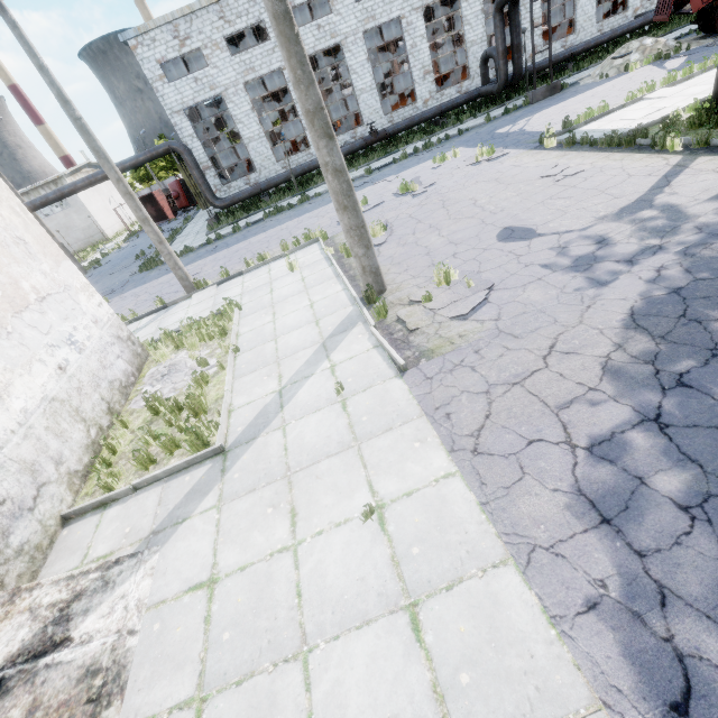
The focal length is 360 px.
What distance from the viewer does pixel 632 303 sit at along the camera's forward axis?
5141 millimetres

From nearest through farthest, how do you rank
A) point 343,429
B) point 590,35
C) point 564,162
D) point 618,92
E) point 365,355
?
1. point 343,429
2. point 365,355
3. point 564,162
4. point 618,92
5. point 590,35

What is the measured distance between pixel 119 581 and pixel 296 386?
137 inches

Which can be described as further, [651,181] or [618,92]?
[618,92]

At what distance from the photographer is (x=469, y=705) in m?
2.54

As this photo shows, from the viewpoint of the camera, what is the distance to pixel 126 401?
8.18m

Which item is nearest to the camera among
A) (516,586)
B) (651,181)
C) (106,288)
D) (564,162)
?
(516,586)

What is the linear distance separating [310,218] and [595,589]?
16728 mm

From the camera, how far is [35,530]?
5113mm

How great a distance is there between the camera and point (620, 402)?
3.99m

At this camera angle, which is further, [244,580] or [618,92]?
[618,92]

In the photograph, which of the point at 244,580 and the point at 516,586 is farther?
the point at 244,580

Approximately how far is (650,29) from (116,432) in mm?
40061

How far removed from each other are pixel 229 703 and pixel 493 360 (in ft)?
15.4

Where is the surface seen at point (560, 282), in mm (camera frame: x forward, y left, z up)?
(6129, -3438, 1312)

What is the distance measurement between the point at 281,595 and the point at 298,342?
4859 millimetres

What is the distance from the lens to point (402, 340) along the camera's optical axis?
6.37m

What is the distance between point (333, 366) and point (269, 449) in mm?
1874

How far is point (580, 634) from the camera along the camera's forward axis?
263 cm

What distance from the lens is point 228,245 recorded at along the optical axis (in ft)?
59.9

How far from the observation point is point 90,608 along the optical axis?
406 centimetres

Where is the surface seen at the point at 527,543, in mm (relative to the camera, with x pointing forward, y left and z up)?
(3211, -1510, -1651)

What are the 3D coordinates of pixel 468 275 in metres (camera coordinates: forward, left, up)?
(7.28, -2.22, 1.69)
